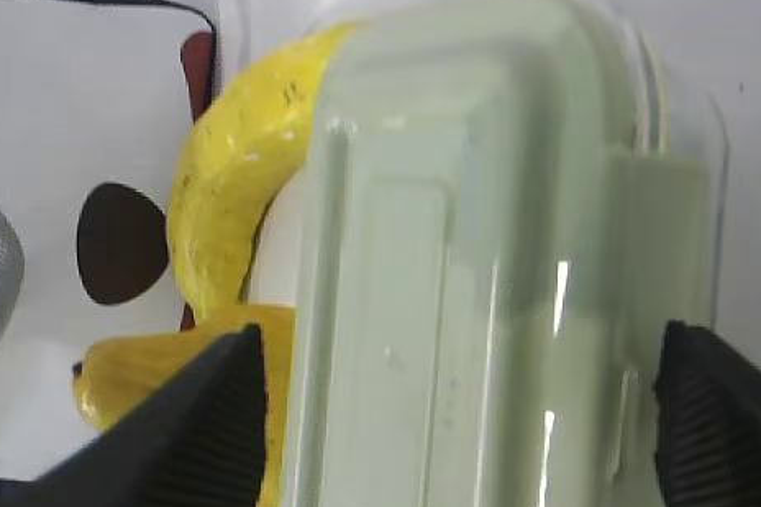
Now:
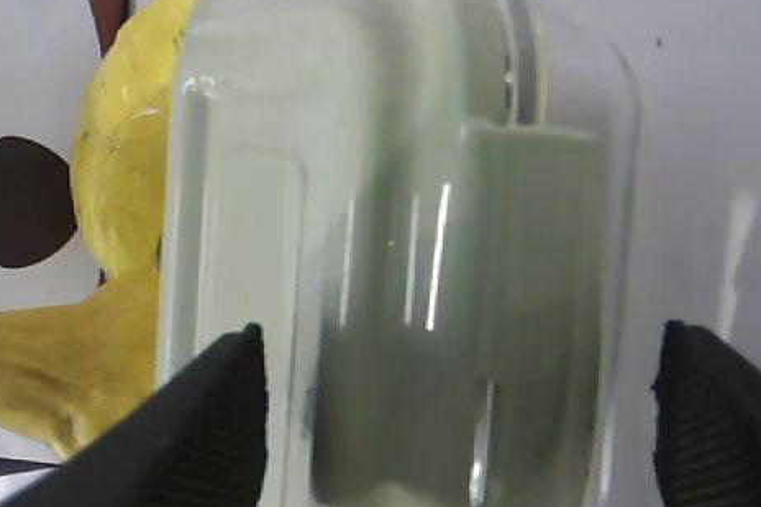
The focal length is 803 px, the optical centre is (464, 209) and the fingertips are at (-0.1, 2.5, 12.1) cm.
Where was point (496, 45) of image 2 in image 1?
[627, 86]
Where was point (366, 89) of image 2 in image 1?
[516, 122]
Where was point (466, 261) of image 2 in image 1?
[604, 264]
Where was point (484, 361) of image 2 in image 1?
[618, 351]
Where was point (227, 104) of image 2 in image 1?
[369, 142]
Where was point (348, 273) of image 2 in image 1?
[496, 282]
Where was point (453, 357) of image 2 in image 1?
[591, 348]
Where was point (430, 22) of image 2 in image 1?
[572, 68]
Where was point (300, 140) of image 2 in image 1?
[446, 170]
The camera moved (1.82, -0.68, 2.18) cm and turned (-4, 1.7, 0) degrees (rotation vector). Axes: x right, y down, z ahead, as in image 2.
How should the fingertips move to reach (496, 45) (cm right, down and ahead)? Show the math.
In image 1: (627, 86)
Lens distortion: small
Without the rotation = (627, 86) rotated by (4, -1.7, 0) degrees = (604, 29)
Disparity in x = 604 − 496 = 108 px
Pixels from centre = 604 − 464 = 140 px
Depth = (focal length × move right − pixels from centre × move ahead) / disparity = (803 × 1.82 − 140 × 2.18) / 108 = (1461.46 − 305.2) / 108 = 1156.26 / 108 = 10.7 cm
Right of the camera = (x − centre x) × depth / focal length = (496 − 464) × 10.7 / 803 = 0.4 cm
Down from the camera = (y − centre y) × depth / focal length = (45 − 209) × 10.7 / 803 = -2.2 cm
From the fingertips = (right, down, depth) − fingertips = (0.4, -2.2, 10.7) − (-0.1, 2.5, 12.1) = (0.5, -4.7, -1.4) cm
Between the fingers? no
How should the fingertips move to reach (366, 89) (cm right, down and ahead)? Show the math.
In image 1: (516, 122)
Lens distortion: small
Without the rotation = (516, 122) rotated by (4, -1.7, 0) degrees = (493, 65)
Disparity in x = 493 − 366 = 127 px
Pixels from centre = 493 − 464 = 29 px
Depth = (focal length × move right − pixels from centre × move ahead) / disparity = (803 × 1.82 − 29 × 2.18) / 127 = (1461.46 − 63.22) / 127 = 1398.24 / 127 = 11.0 cm
Right of the camera = (x − centre x) × depth / focal length = (366 − 464) × 11.0 / 803 = -1.3 cm
Down from the camera = (y − centre y) × depth / focal length = (89 − 209) × 11.0 / 803 = -1.6 cm
From the fingertips = (right, down, depth) − fingertips = (-1.3, -1.6, 11.0) − (-0.1, 2.5, 12.1) = (-1.2, -4.1, -1.1) cm
Between the fingers? no
